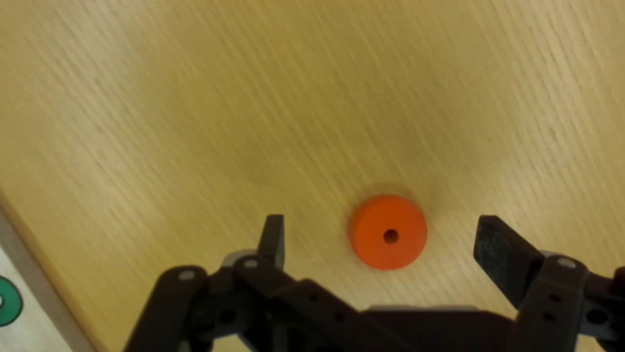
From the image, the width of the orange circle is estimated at 1.5 in.
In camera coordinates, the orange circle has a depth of 6.7 in.
